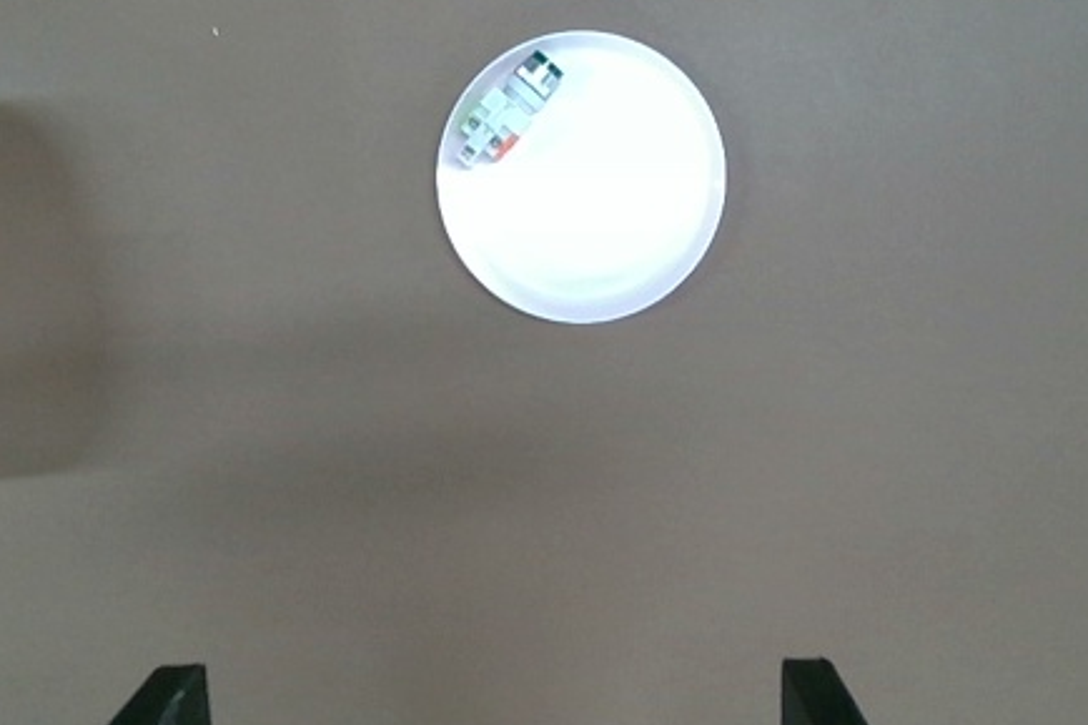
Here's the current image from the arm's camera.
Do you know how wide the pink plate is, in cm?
18.7 centimeters

